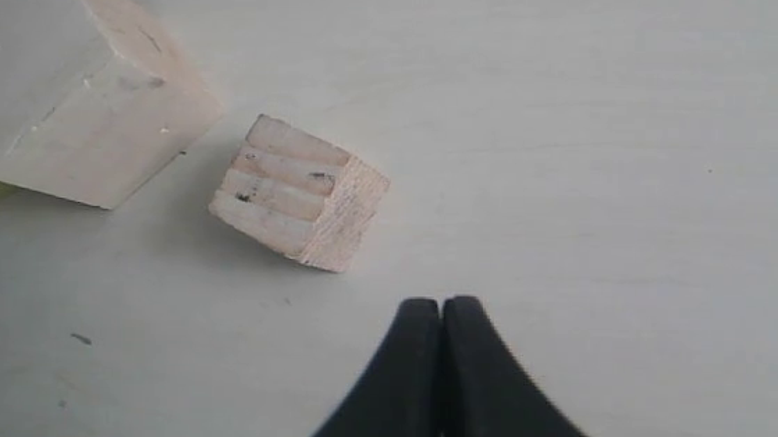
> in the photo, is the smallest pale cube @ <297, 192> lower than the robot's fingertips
no
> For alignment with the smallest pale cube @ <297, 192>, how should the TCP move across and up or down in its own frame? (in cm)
6 left, 4 down
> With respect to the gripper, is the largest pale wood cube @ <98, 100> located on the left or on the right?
left
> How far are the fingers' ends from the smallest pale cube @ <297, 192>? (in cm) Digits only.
18
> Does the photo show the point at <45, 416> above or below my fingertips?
below
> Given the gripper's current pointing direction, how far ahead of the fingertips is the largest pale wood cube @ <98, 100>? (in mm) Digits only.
186
